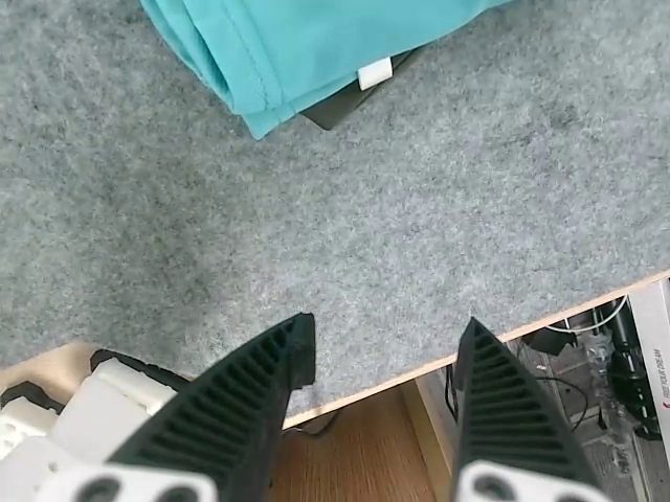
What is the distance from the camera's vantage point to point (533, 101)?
0.22 m

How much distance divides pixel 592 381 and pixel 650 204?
3.446 ft

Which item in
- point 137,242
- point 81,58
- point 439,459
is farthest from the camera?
point 439,459

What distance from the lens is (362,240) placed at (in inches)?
9.38

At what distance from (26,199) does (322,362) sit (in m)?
0.16

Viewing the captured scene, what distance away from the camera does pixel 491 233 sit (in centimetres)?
24.3

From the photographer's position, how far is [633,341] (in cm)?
102.9

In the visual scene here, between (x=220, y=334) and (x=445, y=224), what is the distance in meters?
0.13

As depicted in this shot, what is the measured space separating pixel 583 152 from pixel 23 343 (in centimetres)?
29.5

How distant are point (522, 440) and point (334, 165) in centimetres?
16.2

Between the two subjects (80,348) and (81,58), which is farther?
(80,348)

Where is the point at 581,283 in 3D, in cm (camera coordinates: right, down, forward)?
(12.8, 1.8, 25.7)

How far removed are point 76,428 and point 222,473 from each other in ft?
0.50

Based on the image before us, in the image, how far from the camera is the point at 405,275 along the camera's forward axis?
247 millimetres

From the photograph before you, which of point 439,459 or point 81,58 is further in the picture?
point 439,459

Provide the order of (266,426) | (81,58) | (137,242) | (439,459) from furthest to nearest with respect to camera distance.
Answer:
1. (439,459)
2. (137,242)
3. (81,58)
4. (266,426)

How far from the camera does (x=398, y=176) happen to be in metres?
0.23

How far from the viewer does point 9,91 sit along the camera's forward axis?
0.20 m

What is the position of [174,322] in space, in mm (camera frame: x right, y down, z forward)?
(-88, 37, 243)

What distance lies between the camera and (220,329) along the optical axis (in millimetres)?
248

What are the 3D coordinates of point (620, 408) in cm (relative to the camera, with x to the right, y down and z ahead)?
(68.0, 38.8, 117.0)

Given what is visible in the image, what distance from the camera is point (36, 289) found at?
22.9 centimetres

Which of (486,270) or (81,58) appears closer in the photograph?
(81,58)
